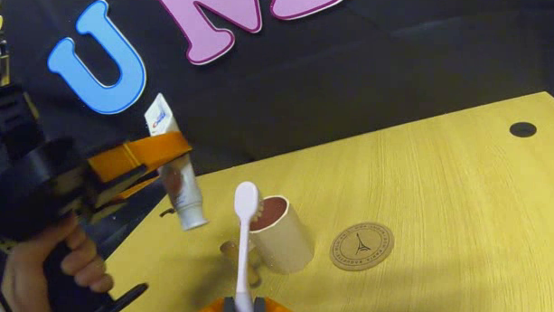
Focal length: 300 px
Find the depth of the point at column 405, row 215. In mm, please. 372
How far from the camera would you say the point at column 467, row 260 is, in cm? 25.5
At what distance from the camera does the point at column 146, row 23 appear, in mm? 531
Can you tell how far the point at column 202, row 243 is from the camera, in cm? 55.0
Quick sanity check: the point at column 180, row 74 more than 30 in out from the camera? No
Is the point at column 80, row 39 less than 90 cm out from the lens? Yes
